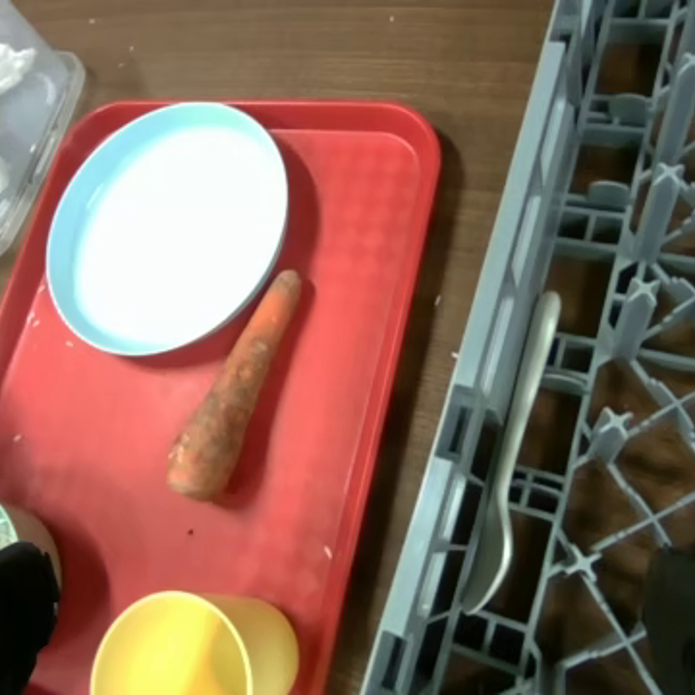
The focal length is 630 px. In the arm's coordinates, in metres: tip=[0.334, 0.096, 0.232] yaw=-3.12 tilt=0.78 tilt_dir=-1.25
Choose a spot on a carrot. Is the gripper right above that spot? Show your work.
Carrot: at (207, 444)
Going straight down, the gripper lands at: (476, 557)
Error right in the picture ~ -0.141 m
Error up in the picture ~ 0.057 m
Picture right, in the arm's axes = (cos(yaw), sin(yaw)) = (cos(-3.12), sin(-3.12)) = (-1.000, -0.022)
Picture up, in the arm's axes = (-sin(yaw), cos(yaw)) = (0.022, -1.000)
Move = error right * picture right + error up * picture up = -0.141 * (-1.000, -0.022) + 0.057 * (0.022, -1.000) = (0.142, -0.054) m
New position = tip + move = (0.334, 0.096) + (0.142, -0.054) = (0.476, 0.042) m
Distance to move = sqrt(0.142**2 + (-0.054)**2) = 0.152 m
Lined up (within 0.02 m)? 0.152 >= 0.02, so no
